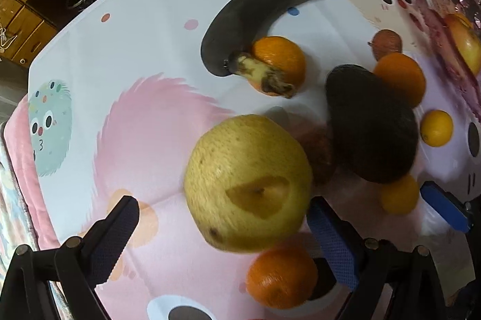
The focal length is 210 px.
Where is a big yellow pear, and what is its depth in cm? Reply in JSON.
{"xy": [247, 183], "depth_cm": 8.9}
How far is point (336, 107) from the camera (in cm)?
10.9
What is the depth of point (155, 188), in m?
0.153
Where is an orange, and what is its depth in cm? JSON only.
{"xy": [281, 278], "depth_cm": 10.0}
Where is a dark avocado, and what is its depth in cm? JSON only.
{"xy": [375, 129], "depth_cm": 9.0}
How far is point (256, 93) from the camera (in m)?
0.150
